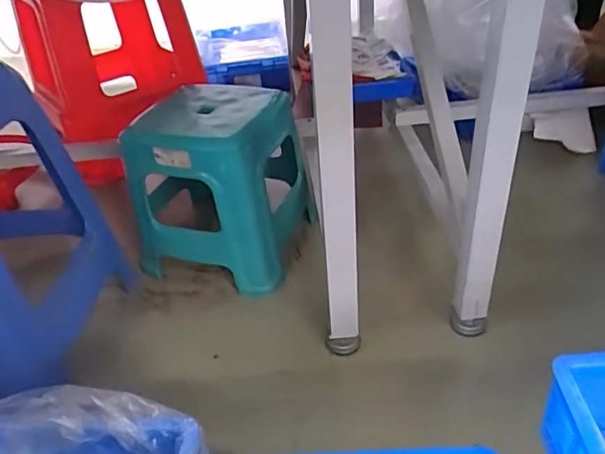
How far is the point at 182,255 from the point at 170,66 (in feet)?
2.619

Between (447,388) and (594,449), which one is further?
(447,388)

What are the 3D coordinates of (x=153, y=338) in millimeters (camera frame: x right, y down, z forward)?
(-247, 185, 870)

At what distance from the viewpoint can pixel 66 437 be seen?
1.912ft

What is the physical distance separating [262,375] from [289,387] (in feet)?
0.155

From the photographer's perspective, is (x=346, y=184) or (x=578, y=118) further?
(x=578, y=118)

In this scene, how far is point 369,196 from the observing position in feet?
3.885

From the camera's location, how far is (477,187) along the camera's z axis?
66.6cm

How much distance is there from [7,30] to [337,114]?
1.509m

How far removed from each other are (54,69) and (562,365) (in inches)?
50.43

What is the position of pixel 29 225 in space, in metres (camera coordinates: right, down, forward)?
(-0.472, -0.002, 0.907)

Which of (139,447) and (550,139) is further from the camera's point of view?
(550,139)

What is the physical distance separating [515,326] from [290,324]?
1.129 ft

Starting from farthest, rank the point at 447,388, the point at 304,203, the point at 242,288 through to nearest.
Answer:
the point at 304,203, the point at 242,288, the point at 447,388

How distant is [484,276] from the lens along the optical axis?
0.715 meters

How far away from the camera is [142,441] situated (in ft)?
1.931

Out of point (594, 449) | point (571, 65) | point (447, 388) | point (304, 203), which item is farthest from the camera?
point (571, 65)

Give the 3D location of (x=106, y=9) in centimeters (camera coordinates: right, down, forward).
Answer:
(-49.4, -55.0, 132.4)

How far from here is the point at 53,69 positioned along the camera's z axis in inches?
51.02

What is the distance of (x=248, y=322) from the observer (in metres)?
0.875

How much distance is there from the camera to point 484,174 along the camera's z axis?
65.2cm

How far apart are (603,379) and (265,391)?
0.436 metres

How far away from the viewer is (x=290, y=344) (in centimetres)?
81.8
